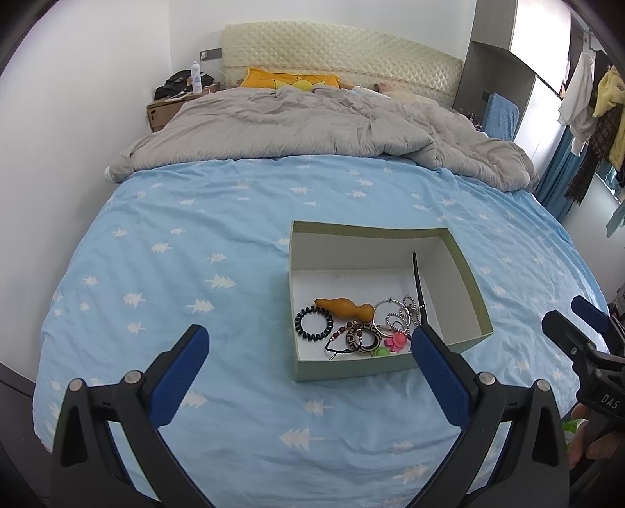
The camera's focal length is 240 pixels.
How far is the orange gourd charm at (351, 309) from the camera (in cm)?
33.8
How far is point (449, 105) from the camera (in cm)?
136.6
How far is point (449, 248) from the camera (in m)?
0.320
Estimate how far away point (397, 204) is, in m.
0.521
